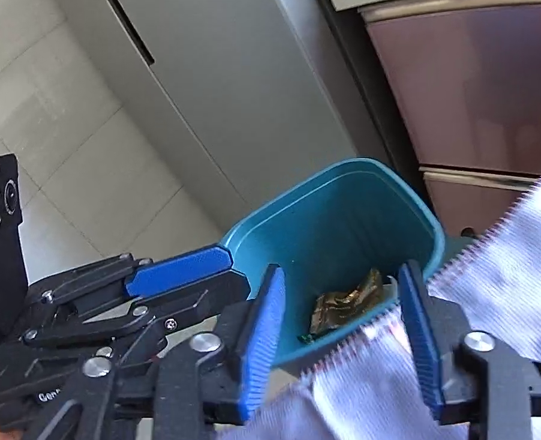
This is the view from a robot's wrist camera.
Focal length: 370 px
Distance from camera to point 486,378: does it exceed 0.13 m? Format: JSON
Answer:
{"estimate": false}
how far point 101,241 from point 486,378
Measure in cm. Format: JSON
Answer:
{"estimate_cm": 140.5}
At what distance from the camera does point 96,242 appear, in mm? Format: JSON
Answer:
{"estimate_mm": 1275}
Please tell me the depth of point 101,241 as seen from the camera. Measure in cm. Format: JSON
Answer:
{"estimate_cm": 128.8}
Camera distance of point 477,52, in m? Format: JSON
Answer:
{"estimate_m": 0.397}
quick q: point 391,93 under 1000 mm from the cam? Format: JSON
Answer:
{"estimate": true}
